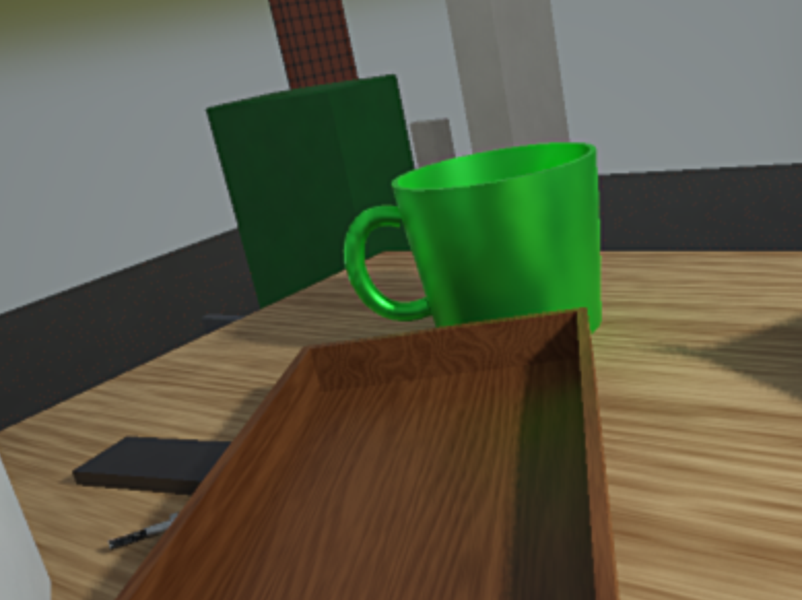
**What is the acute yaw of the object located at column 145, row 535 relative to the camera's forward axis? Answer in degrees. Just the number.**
77

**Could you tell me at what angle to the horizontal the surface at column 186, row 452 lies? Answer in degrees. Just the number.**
0

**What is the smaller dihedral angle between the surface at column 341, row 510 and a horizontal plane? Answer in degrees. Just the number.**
0

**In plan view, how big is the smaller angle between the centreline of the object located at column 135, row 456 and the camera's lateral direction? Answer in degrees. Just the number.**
29

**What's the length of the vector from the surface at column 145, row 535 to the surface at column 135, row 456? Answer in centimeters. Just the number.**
6.6

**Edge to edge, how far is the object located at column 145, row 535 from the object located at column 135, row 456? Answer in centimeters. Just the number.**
1.8

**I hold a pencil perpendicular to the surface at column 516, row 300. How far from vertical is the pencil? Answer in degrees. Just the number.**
84

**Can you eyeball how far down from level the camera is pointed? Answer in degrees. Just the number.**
16

